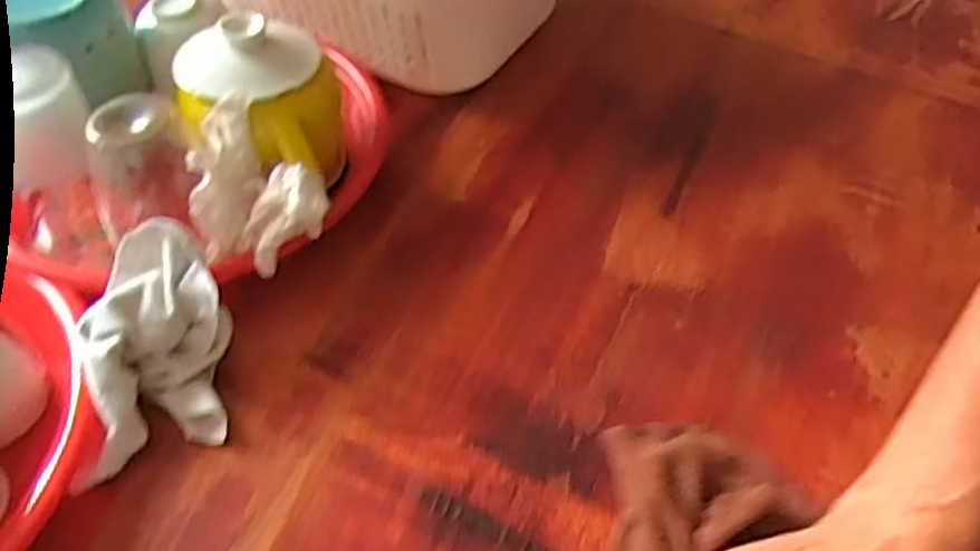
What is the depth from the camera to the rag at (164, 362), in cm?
38.2
